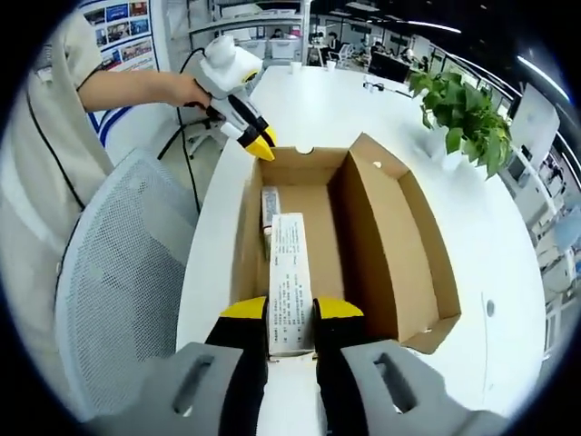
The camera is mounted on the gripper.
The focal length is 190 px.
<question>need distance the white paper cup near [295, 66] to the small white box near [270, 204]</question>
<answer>Best guess: 1.062m.</answer>
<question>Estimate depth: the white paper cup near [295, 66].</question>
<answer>About 0.899m.</answer>
